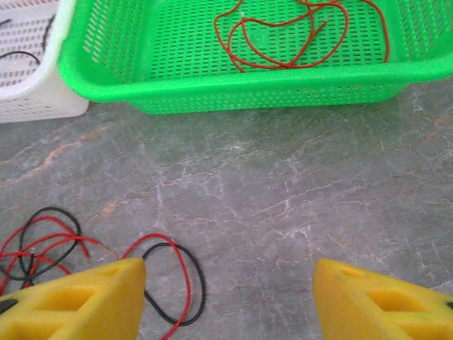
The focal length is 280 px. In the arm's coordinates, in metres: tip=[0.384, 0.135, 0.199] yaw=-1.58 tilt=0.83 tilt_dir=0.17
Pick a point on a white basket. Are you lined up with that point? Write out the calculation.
White basket: pixel (35, 93)
Where the gripper would land if it went straight down: (268, 271)
Gap right in the picture ≈ -0.207 m
Gap up in the picture ≈ 0.160 m
Picture right, in the arm's axes = (cos(yaw), sin(yaw)) = (cos(-1.58), sin(-1.58)) = (-0.009, -1.000)
Picture up, in the arm's axes = (-sin(yaw), cos(yaw)) = (1.000, -0.009)
Move = gap right · picture right + gap up · picture up = -0.207 · (-0.009, -1.000) + 0.160 · (1.000, -0.009) = (0.162, 0.206) m
Goal = tip + move = (0.384, 0.135) + (0.162, 0.206) = (0.546, 0.341) m
Distance to move = √(0.162² + 0.206²) = 0.262 m
Lined up (within 0.02 m)? 0.262 ≥ 0.02, so no
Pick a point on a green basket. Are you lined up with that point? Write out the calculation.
Green basket: pixel (151, 54)
Where the gripper would land if it went straight down: (268, 271)
Gap right in the picture ≈ -0.138 m
Gap up in the picture ≈ 0.269 m
Picture right, in the arm's axes = (cos(yaw), sin(yaw)) = (cos(-1.58), sin(-1.58)) = (-0.009, -1.000)
Picture up, in the arm's axes = (-sin(yaw), cos(yaw)) = (1.000, -0.009)
Move = gap right · picture right + gap up · picture up = -0.138 · (-0.009, -1.000) + 0.269 · (1.000, -0.009) = (0.270, 0.136) m
Goal = tip + move = (0.384, 0.135) + (0.270, 0.136) = (0.654, 0.271) m
Distance to move = √(0.270² + 0.136²) = 0.302 m
Lined up (within 0.02 m)? 0.302 ≥ 0.02, so no
